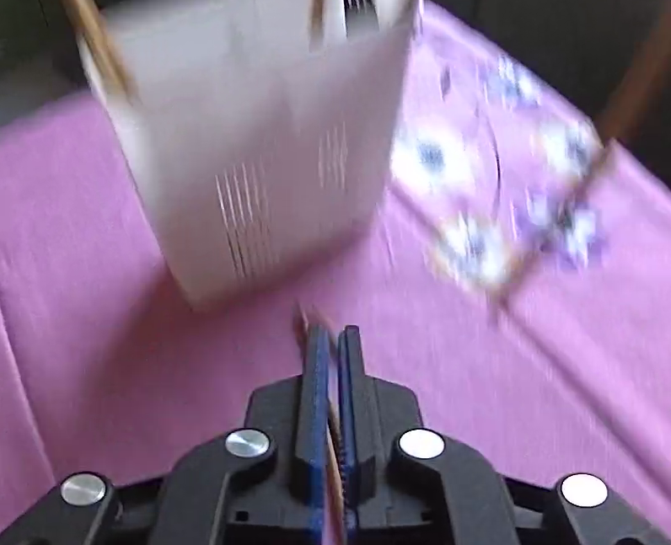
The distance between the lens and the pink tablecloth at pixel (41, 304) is 29.4 cm.
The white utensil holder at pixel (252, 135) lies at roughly 20.8 cm from the camera.
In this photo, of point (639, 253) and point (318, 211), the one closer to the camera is point (318, 211).
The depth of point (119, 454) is 25.0 cm.
